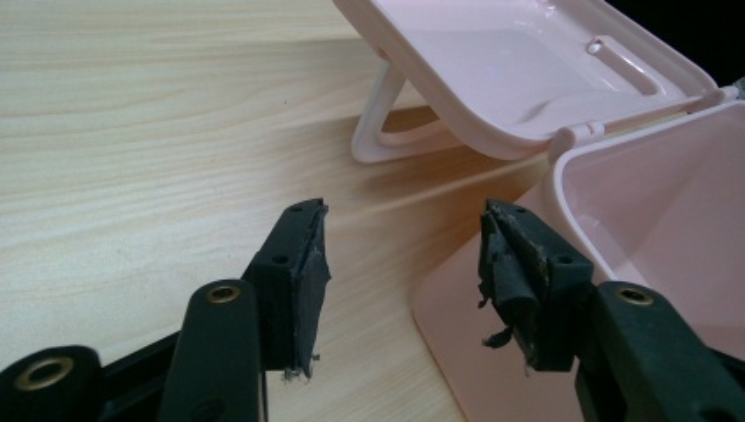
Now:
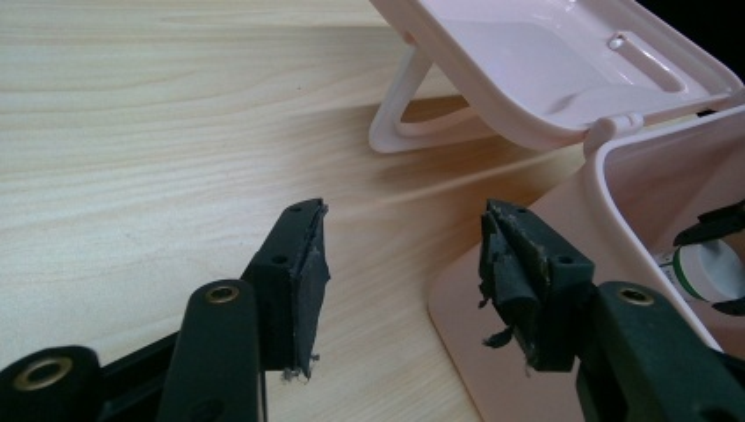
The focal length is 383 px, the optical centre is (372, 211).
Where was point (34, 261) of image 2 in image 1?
[28, 279]
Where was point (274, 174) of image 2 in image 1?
[261, 187]
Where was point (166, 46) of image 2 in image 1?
[155, 67]
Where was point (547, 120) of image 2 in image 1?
[508, 131]
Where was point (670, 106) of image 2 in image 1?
[641, 110]
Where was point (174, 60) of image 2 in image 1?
[163, 80]
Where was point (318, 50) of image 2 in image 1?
[304, 64]
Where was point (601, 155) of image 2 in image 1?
[561, 165]
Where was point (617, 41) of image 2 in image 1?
[595, 46]
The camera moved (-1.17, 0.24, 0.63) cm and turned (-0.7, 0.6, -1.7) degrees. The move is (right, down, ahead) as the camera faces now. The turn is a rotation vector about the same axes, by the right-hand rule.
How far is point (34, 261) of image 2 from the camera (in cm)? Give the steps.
In image 1: (28, 279)
Lens distortion: small
With the camera's turn undone = (28, 279) rotated by (0.7, -0.6, 1.7) degrees = (20, 264)
Shift in x = 20 - 34 = -14 px
Pixels from centre = 20 - 372 = -352 px
Depth = (focal length * move right - pixels from centre * move ahead) / shift = (383 * (-1.17) - (-352) * 0.63) / (-14) = (-448.11 - (-221.76)) / (-14) = -226.35 / (-14) = 16.2 cm
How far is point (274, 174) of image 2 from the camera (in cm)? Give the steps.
In image 1: (261, 187)
Lens distortion: small
With the camera's turn undone = (261, 187) rotated by (0.7, -0.6, 1.7) degrees = (257, 179)
Shift in x = 257 - 274 = -17 px
Pixels from centre = 257 - 372 = -115 px
Depth = (focal length * move right - pixels from centre * move ahead) / shift = (383 * (-1.17) - (-115) * 0.63) / (-17) = (-448.11 - (-72.45)) / (-17) = -375.66 / (-17) = 22.1 cm
